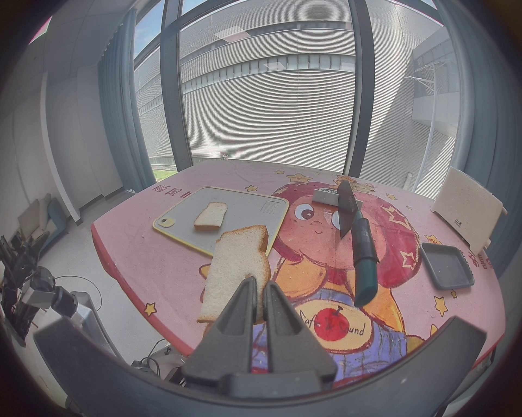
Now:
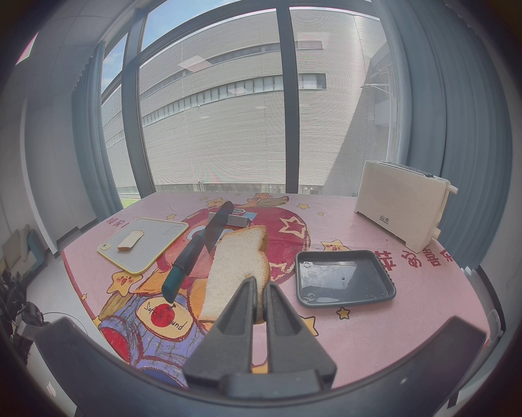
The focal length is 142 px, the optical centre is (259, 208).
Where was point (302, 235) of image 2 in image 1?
[408, 227]
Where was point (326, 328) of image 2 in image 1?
[450, 306]
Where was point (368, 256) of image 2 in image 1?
[455, 252]
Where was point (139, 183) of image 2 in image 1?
[177, 154]
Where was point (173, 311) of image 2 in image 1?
[343, 315]
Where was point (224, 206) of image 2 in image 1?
[344, 185]
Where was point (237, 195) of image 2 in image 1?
[316, 173]
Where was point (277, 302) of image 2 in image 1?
on the gripper
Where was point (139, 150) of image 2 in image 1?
[178, 117]
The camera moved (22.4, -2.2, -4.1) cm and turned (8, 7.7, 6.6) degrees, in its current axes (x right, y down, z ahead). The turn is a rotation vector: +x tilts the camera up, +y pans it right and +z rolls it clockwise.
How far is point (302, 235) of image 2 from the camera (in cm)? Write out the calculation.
Match in image 1: (408, 227)
Lens distortion: too large to triangulate
Depth by eye: about 31.6 cm
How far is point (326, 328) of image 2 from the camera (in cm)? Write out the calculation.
Match in image 1: (450, 306)
Lens distortion: too large to triangulate
Depth by eye: about 13.5 cm
